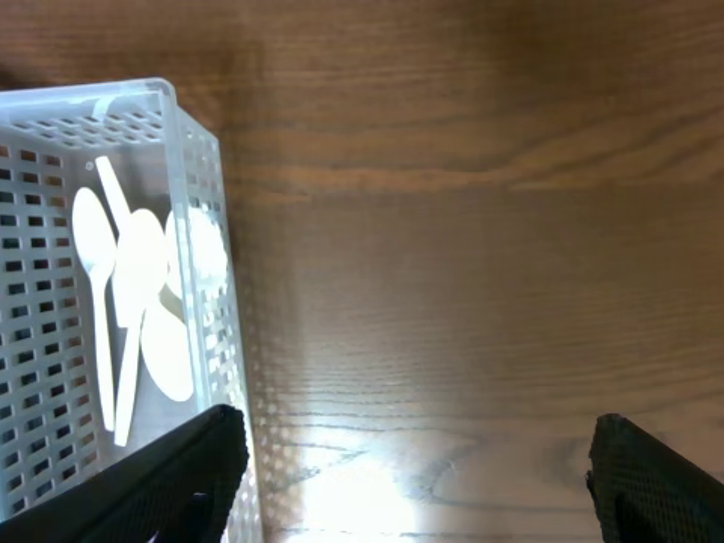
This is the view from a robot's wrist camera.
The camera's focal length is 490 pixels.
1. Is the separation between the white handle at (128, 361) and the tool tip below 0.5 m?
Yes
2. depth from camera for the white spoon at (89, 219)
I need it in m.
0.323 m
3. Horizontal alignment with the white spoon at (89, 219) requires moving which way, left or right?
Left
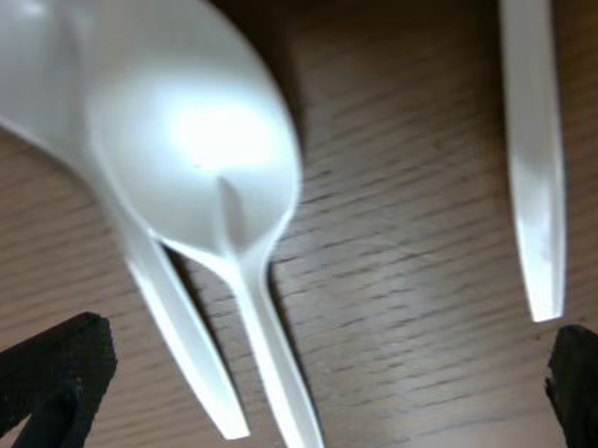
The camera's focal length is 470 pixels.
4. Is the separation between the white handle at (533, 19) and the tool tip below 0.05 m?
No
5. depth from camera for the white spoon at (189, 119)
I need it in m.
0.092 m
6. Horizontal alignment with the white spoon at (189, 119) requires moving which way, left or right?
Left
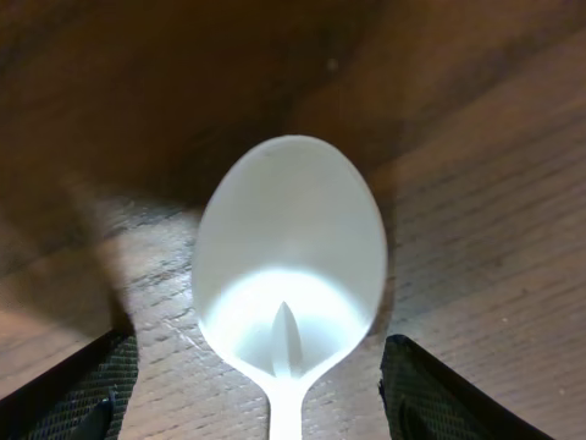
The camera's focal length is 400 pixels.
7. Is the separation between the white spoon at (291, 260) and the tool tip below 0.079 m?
Yes
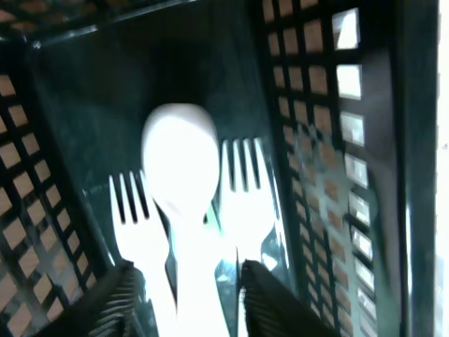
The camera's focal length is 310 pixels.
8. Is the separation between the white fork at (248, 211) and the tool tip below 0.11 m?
Yes
